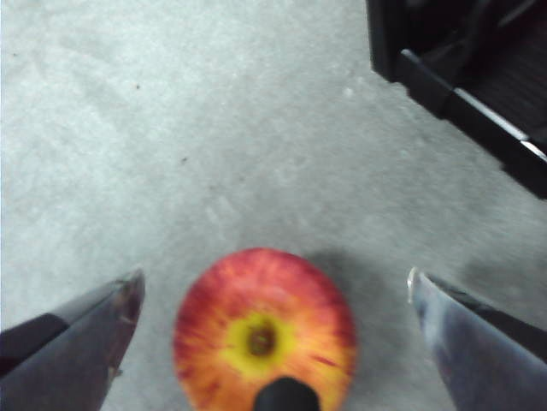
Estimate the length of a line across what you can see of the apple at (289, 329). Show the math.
Actual size ≈ 6.2 cm
Opposite edges: (174, 329), (354, 329)
Apparent size = 354 − 174 = 180 px
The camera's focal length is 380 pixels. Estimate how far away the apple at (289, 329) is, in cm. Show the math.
Depth = focal length × actual size ÷ apparent size = 380 × 6.2 ÷ 180 = 13.1 cm
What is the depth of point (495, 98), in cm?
17.5
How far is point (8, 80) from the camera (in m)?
0.303
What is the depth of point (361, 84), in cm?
21.7
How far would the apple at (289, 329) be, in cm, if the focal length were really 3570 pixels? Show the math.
Depth = focal length × actual size ÷ apparent size = 3570 × 6.2 ÷ 180 = 123.0 cm
